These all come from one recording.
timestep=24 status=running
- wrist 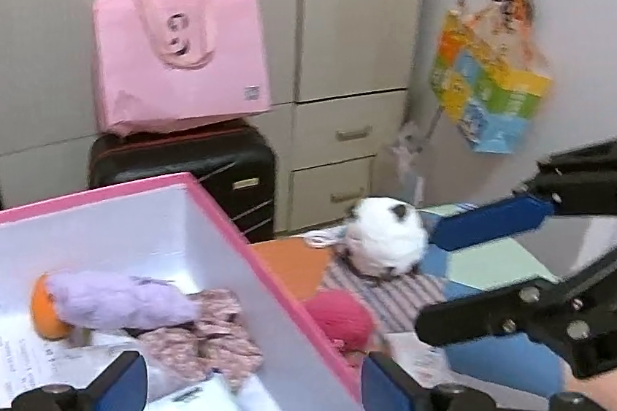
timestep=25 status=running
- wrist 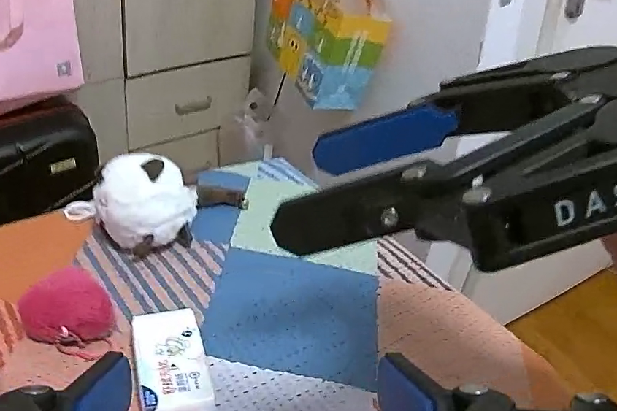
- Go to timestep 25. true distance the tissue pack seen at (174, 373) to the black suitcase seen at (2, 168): 69 centimeters.
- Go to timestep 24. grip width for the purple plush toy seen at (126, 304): 4 centimeters.
